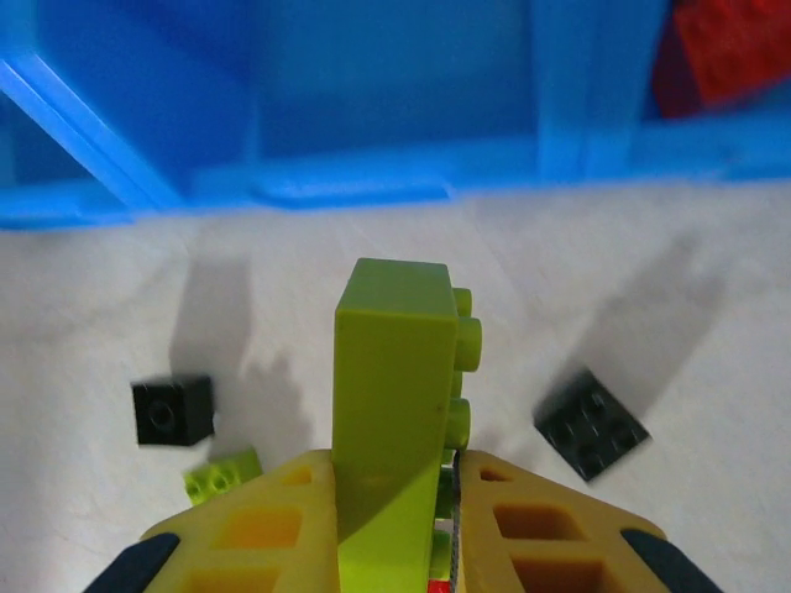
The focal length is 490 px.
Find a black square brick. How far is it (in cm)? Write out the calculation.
Pixel: (174, 407)
Edge pixels: (135, 410), (213, 410)
Apparent span = 213 - 135 = 78 px
Actual span ~ 3.7 cm
Distance = focal length * actual span / apparent span = 490 * 3.7 / 78 = 23.2 cm
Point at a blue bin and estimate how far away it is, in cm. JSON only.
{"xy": [739, 142], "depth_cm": 13.8}
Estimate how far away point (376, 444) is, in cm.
8.1
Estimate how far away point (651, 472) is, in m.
0.202
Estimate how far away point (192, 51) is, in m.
0.187
